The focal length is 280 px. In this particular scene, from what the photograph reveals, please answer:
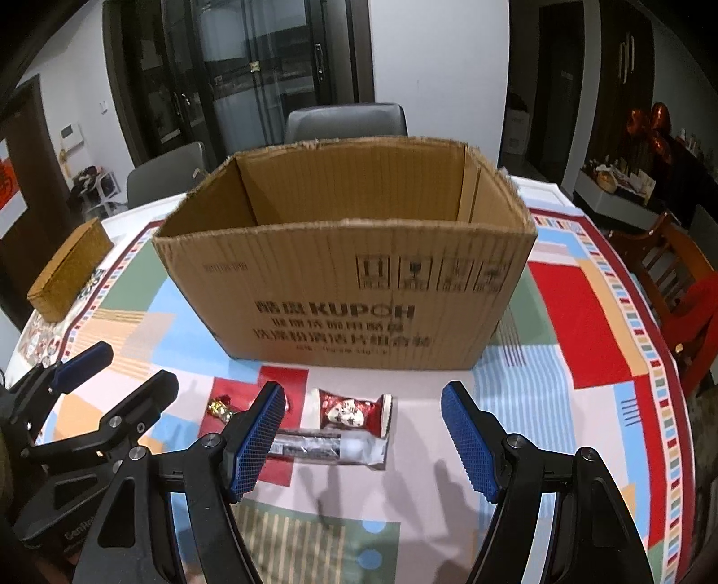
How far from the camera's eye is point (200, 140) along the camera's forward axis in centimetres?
123.8

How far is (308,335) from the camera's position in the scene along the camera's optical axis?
0.647 ft

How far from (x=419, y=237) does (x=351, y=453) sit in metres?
0.150

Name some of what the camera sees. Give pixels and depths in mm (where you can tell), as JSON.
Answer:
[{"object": "gold candy", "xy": [219, 407], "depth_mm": 208}, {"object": "clear-wrapped bar", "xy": [327, 449]}, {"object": "red packet", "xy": [354, 411], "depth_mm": 196}]

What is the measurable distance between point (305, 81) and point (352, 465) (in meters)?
1.475

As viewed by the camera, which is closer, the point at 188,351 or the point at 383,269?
the point at 383,269

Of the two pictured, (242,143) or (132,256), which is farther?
(242,143)

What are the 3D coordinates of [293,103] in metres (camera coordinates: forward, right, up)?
(1.076, -0.352, 1.028)

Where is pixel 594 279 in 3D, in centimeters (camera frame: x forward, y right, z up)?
(29.1, 33.0, 4.2)

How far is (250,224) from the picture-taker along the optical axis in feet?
0.901

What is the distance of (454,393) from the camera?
107 millimetres

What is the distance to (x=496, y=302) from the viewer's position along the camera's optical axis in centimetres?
15.1

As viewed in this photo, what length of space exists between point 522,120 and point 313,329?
140.48 inches

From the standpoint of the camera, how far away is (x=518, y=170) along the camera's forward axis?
2315mm

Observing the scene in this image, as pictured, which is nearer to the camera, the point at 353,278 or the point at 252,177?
the point at 353,278

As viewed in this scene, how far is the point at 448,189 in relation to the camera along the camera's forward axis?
0.787 feet

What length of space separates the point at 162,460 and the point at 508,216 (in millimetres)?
208

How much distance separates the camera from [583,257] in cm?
32.2
